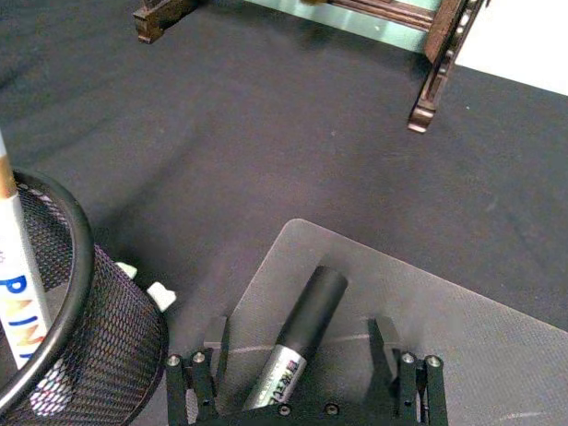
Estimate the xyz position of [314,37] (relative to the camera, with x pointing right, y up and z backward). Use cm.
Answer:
(2.9, 16.4, -33.6)

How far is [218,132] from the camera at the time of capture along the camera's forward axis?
26.6 centimetres

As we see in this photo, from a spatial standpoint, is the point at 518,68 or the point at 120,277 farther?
the point at 518,68

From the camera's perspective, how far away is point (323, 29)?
1.128ft

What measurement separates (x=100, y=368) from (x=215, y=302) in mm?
73

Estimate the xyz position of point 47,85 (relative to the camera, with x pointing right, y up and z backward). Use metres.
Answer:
(-0.194, 0.105, -0.295)

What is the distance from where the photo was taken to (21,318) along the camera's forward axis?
12.7 cm

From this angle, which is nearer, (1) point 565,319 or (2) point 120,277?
(2) point 120,277

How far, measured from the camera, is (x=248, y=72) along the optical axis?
0.31m

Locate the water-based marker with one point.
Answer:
(309, 306)

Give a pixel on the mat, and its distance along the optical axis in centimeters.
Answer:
(470, 352), 17.8 centimeters

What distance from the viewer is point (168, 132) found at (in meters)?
0.27

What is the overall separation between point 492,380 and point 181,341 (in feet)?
0.50

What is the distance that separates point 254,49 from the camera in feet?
1.07

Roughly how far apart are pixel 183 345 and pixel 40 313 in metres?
0.07

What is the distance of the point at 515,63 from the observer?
0.29 meters

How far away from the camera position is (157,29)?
0.33 m

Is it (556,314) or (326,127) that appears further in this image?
(326,127)

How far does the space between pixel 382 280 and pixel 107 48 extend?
1.014 feet
